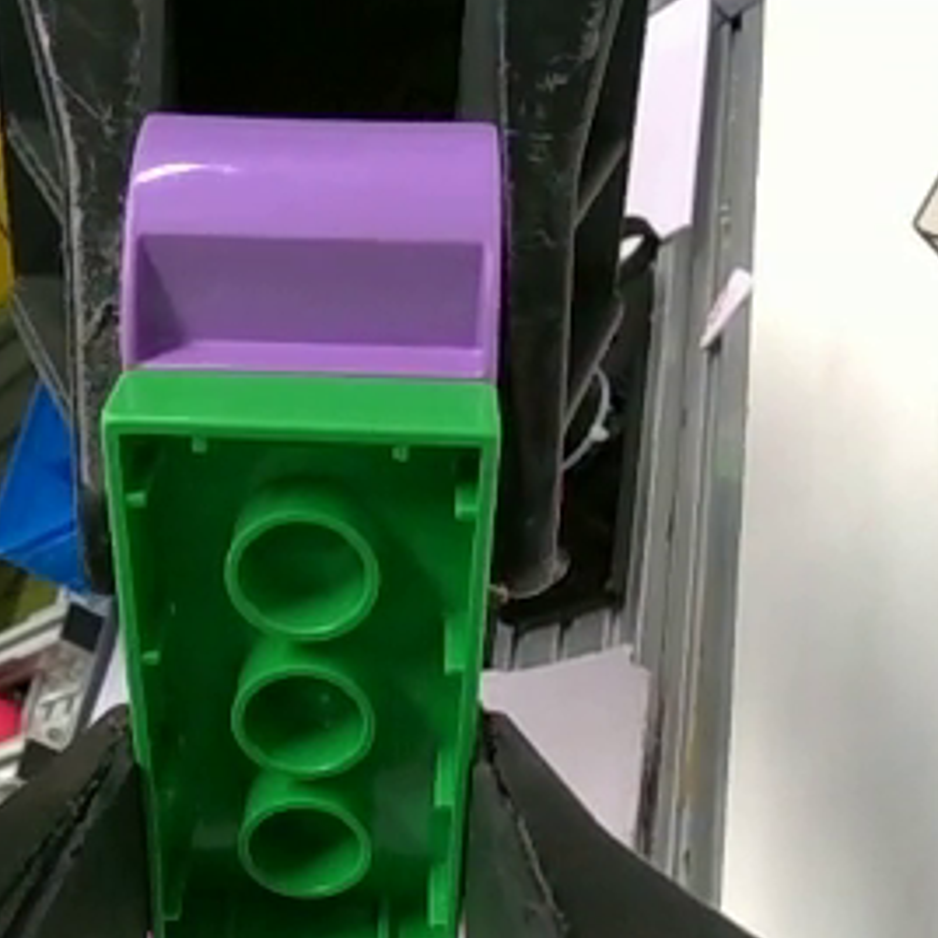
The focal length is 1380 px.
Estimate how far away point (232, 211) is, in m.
0.12
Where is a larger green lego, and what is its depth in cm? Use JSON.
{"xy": [306, 523], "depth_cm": 11.3}
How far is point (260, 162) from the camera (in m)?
0.12
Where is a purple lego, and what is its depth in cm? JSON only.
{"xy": [288, 246], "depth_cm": 11.6}
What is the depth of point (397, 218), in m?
0.12
